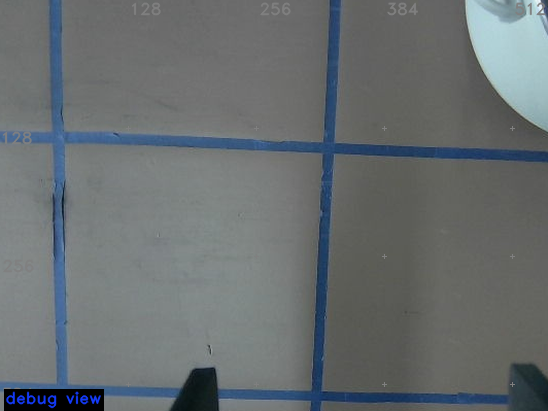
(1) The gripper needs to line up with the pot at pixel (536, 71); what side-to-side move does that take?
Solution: 5.4 inches right
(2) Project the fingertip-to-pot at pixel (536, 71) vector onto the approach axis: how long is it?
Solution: 7.4 inches
